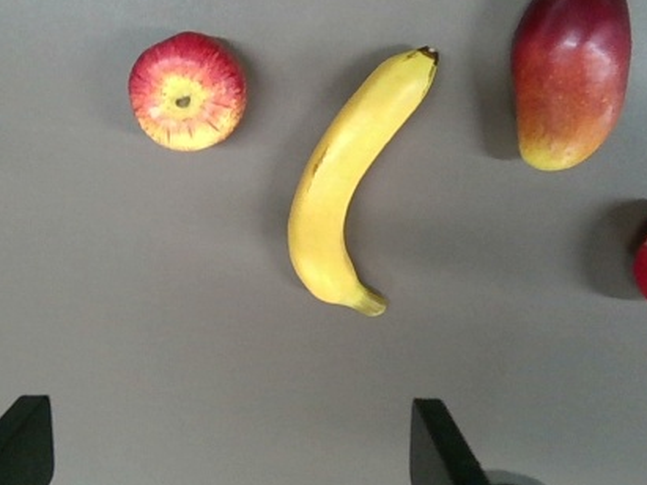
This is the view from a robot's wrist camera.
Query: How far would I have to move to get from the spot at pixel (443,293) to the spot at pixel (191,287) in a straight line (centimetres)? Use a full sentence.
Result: The segment joining the spot at pixel (443,293) and the spot at pixel (191,287) has a length of 18.9 cm.
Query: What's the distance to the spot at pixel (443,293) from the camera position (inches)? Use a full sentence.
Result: The z-distance from the camera to the spot at pixel (443,293) is 18.4 in.
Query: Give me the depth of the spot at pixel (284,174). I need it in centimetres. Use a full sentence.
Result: The spot at pixel (284,174) appears at a camera distance of 43.2 cm.
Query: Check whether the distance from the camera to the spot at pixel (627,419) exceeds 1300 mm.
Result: no
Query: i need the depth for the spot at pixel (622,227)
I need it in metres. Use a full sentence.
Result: Relative to the camera, the spot at pixel (622,227) sits at a depth of 0.455 m.
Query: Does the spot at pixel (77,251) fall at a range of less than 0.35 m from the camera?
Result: no
